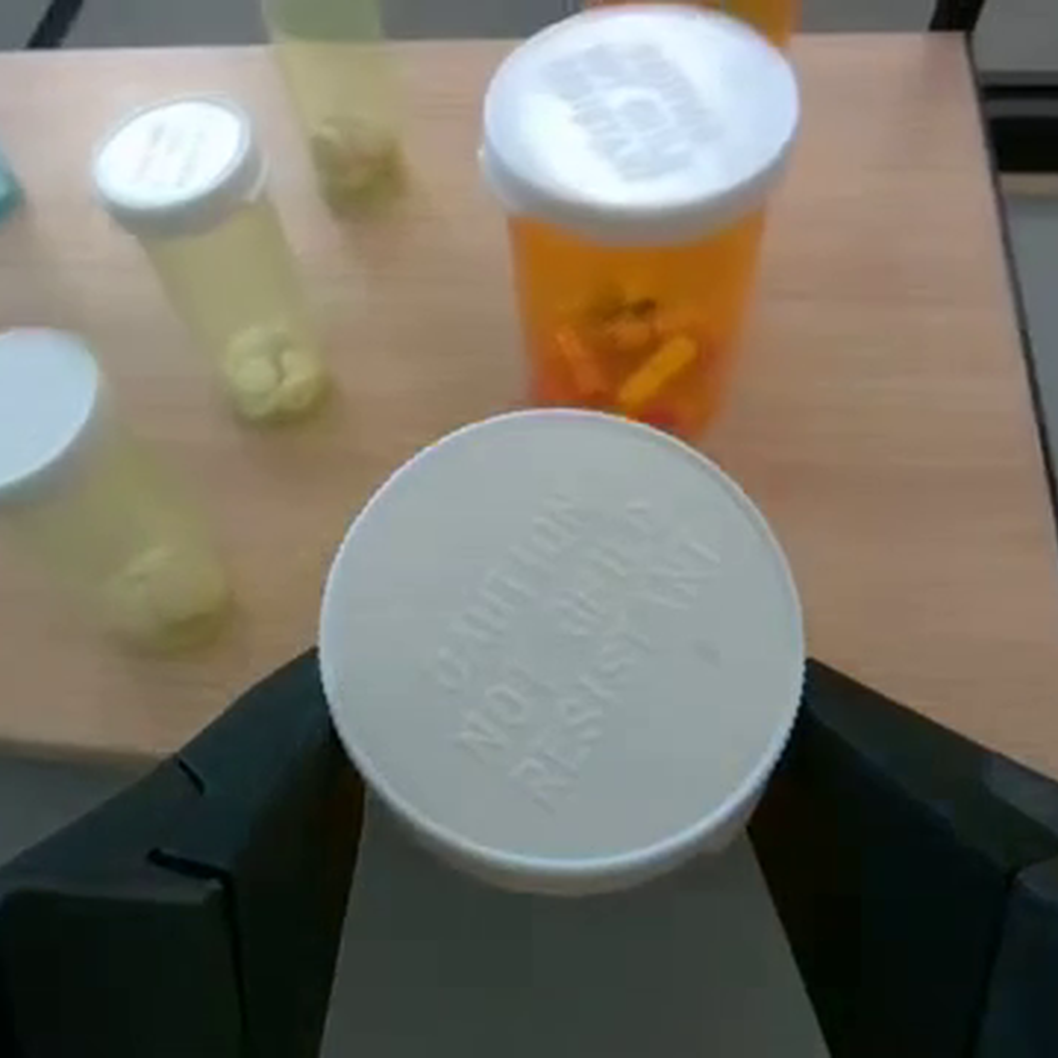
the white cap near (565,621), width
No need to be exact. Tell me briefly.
Maybe 4 cm.
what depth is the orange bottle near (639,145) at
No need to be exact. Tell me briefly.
Estimated at 13 cm.
